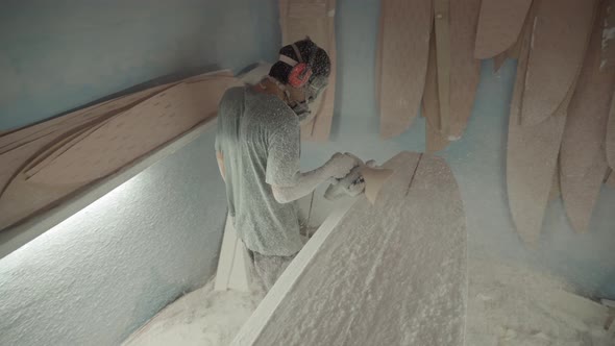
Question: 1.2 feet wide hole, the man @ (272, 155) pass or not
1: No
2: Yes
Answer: 1

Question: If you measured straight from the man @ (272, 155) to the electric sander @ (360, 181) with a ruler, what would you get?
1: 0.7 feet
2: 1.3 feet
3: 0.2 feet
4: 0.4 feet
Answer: 2

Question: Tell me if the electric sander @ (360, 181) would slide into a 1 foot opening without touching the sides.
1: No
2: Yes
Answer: 2

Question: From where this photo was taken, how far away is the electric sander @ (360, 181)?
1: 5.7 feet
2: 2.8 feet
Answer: 1

